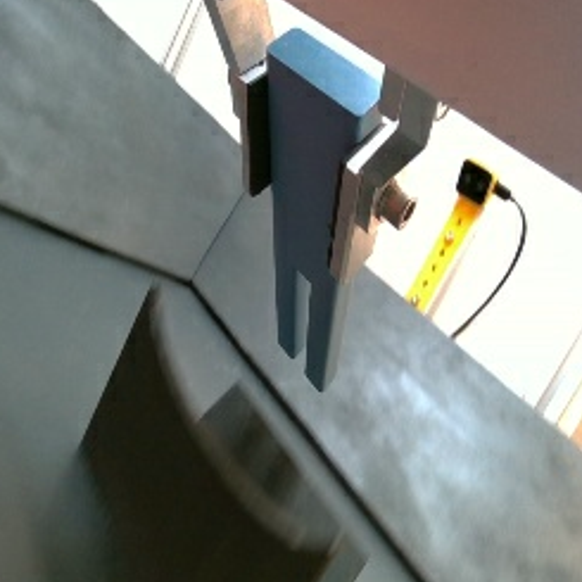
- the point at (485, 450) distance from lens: 37 cm
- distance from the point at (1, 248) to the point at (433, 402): 40 cm
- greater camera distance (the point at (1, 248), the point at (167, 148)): the point at (167, 148)
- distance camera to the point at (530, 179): 52 cm
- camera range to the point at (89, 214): 36 cm
